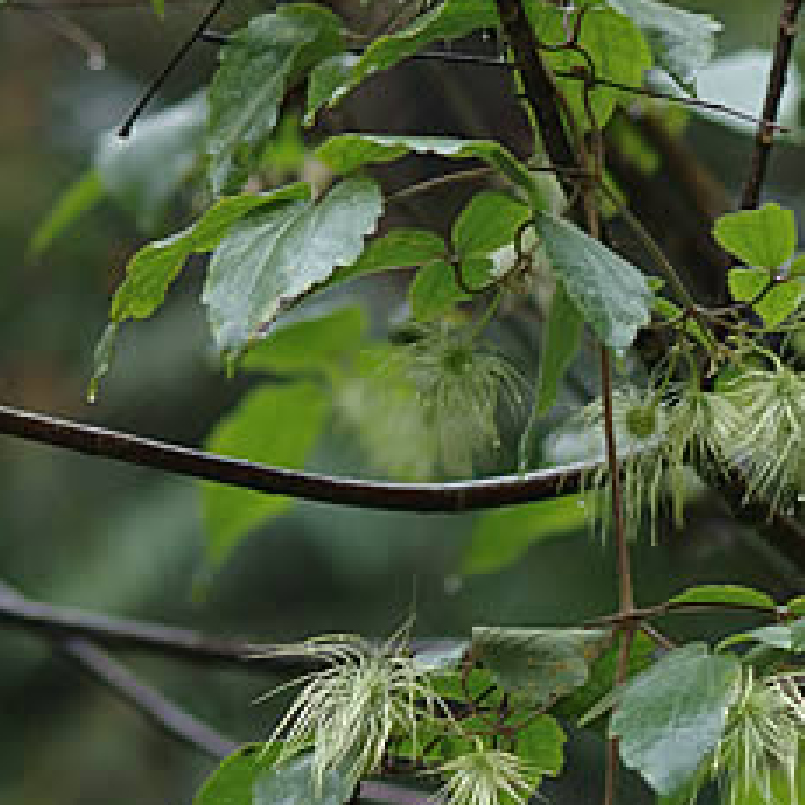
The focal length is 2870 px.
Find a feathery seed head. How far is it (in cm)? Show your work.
Position in the image: (358, 705)
Opposite edges: (274, 740), (432, 677)
Apparent size = √((432 - 274)² + (740 - 677)²) = 170 px
Actual size ≈ 4.1 cm
Depth = focal length · actual size / apparent size = 2870 · 4.1 / 170 = 69.2 cm
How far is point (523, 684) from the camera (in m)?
0.702
